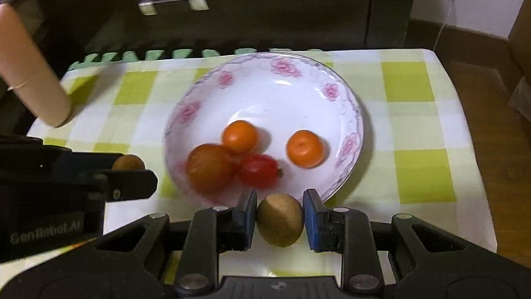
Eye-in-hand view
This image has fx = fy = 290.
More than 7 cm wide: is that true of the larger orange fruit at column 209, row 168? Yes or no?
No
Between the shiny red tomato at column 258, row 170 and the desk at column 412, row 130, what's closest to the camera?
The shiny red tomato
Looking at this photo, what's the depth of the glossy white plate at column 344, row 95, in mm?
~265 mm
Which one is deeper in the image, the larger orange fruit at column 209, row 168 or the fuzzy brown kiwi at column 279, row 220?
The larger orange fruit
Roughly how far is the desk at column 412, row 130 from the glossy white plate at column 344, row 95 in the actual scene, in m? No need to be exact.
~0.08 m
